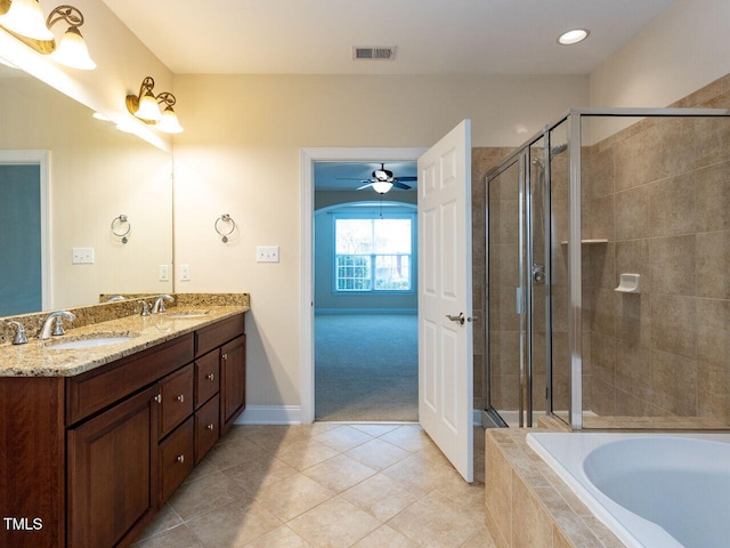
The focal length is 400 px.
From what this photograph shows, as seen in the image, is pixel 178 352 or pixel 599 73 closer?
pixel 178 352

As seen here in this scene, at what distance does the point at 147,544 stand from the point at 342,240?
8.37 m

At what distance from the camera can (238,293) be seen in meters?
2.99

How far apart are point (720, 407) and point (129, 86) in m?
3.65

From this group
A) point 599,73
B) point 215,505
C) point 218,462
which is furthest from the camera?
point 599,73

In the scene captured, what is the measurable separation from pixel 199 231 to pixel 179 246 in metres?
0.18

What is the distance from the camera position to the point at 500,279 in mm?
2771

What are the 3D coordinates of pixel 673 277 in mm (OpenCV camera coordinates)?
(1619, 21, 2098)

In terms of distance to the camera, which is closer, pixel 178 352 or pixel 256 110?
pixel 178 352

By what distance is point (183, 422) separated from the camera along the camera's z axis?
6.57ft

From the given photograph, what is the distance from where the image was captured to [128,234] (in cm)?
249

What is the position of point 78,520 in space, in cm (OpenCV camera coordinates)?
(-90, 77, 125)

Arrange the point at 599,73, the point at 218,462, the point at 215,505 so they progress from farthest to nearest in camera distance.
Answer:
1. the point at 599,73
2. the point at 218,462
3. the point at 215,505

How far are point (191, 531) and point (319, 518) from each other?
561 mm

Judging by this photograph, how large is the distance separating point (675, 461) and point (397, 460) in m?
1.39

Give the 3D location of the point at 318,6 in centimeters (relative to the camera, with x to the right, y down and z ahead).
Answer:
(-25, -146, 219)

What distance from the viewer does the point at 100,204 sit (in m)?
2.27

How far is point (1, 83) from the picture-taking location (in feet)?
5.30

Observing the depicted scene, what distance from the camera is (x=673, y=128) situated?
6.72ft

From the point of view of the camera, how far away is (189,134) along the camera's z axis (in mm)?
2975

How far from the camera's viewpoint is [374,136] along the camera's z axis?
2.97 meters

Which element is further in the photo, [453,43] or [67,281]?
[453,43]

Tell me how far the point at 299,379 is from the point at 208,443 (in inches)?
31.6
